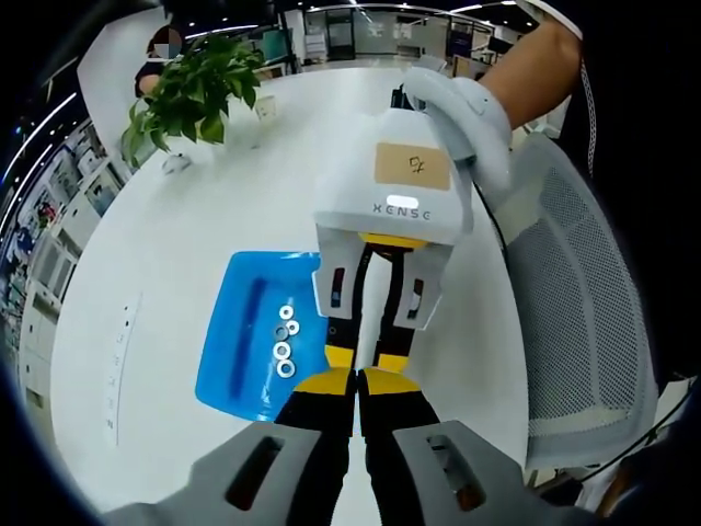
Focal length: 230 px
1. quick check: pixel x=195, y=117 or pixel x=536, y=220 closer to cam?
pixel x=536, y=220
2. Which is the more faraway one, pixel x=257, y=206 or pixel x=202, y=256?
pixel x=257, y=206
3. Of the two, pixel x=491, y=321 and pixel x=186, y=198, which one is farther back?
pixel x=186, y=198
